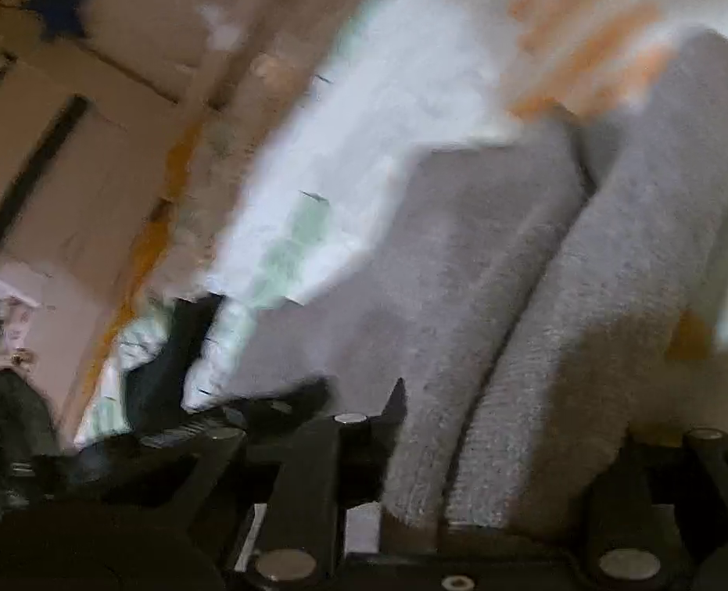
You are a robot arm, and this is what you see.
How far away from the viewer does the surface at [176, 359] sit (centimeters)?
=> 76.1 cm
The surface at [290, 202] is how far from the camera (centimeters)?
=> 68.6 cm
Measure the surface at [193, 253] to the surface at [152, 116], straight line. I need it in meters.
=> 0.657 m
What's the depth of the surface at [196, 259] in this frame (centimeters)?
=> 106.5 cm
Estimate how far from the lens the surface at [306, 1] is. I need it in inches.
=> 45.2 in
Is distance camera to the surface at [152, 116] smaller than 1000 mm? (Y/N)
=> N
